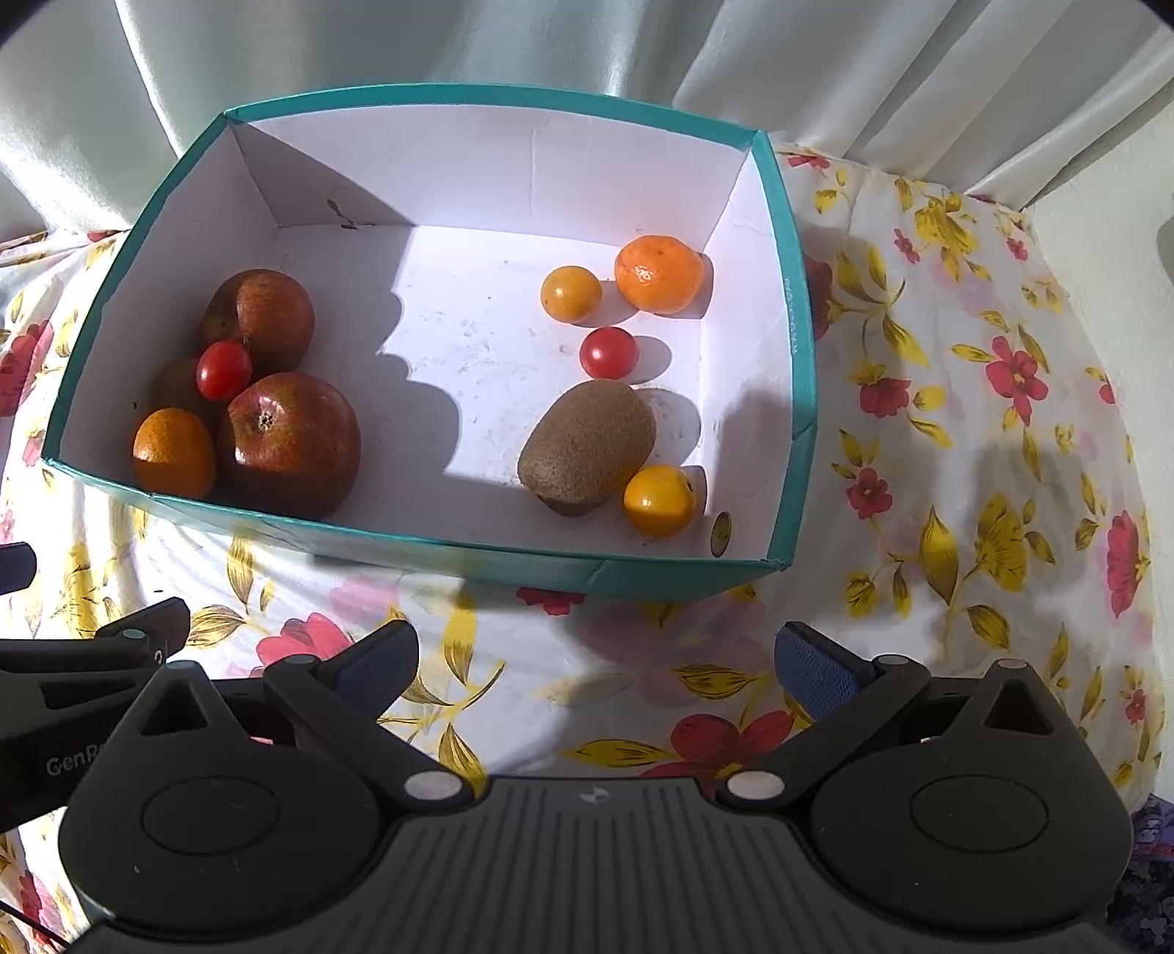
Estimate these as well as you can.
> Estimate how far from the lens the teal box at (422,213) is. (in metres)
Around 0.29 m.
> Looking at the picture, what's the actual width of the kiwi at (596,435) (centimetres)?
Looks like 6 cm.
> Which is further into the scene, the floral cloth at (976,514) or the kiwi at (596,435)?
The floral cloth is farther.
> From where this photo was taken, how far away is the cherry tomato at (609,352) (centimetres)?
I'd estimate 26 cm.
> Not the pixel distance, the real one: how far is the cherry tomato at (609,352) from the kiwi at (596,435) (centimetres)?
Looks like 5 cm.
